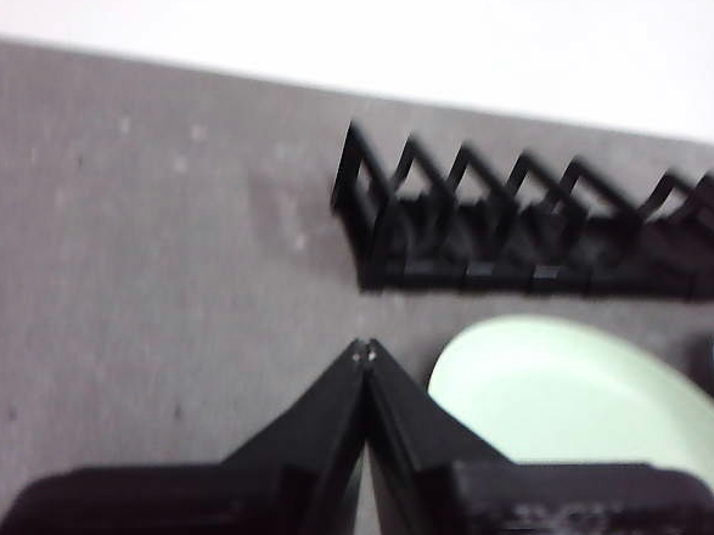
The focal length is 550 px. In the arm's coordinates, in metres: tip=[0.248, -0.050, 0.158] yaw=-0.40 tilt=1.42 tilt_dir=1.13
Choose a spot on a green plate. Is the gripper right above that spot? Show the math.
Green plate: pixel (574, 398)
Where the gripper would land: below the picture
Gap right in the picture ≈ 0.171 m
Gap up in the picture ≈ 0.157 m
Picture right, in the arm's axes = (cos(yaw), sin(yaw)) = (cos(-0.40), sin(-0.40)) = (0.921, -0.389)
Picture up, in the arm's axes = (-sin(yaw), cos(yaw)) = (0.389, 0.921)
Move = gap right · picture right + gap up · picture up = 0.171 · (0.921, -0.389) + 0.157 · (0.389, 0.921) = (0.219, 0.078) m
Target = tip + move = (0.248, -0.050) + (0.219, 0.078) = (0.467, 0.028) m
Length of the move = √(0.219² + 0.078²) = 0.232 m
Lined up (within 0.02 m)? 0.232 ≥ 0.02, so no
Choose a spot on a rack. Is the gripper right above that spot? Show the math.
Rack: pixel (538, 257)
Where the gripper would land: below the picture
Gap right in the picture ≈ 0.168 m
Gap up in the picture ≈ 0.278 m
Picture right, in the arm's axes = (cos(yaw), sin(yaw)) = (cos(-0.40), sin(-0.40)) = (0.921, -0.389)
Picture up, in the arm's axes = (-sin(yaw), cos(yaw)) = (0.389, 0.921)
Move = gap right · picture right + gap up · picture up = 0.168 · (0.921, -0.389) + 0.278 · (0.389, 0.921) = (0.263, 0.191) m
Target = tip + move = (0.248, -0.050) + (0.263, 0.191) = (0.511, 0.141) m
Length of the move = √(0.263² + 0.191²) = 0.325 m
Lined up (within 0.02 m)? 0.325 ≥ 0.02, so no
